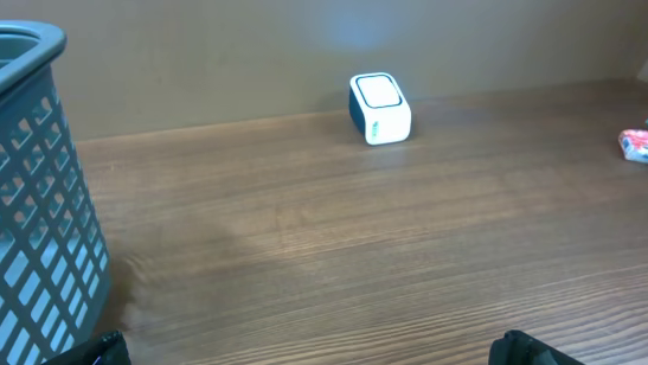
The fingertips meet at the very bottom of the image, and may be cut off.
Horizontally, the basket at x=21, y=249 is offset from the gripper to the left.
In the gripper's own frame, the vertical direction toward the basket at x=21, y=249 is down.
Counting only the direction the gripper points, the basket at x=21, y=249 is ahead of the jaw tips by 16.6 cm.
